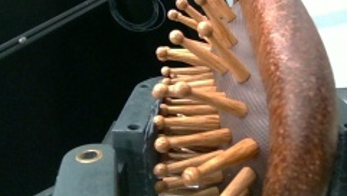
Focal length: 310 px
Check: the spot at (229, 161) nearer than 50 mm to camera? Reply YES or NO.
NO
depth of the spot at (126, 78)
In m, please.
About 1.429 m
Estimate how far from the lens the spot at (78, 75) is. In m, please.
About 1.306 m
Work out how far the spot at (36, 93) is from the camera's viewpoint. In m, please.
About 1.215 m
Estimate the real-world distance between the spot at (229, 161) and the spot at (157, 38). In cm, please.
About 146.1 cm
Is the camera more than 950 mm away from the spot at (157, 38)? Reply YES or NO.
YES
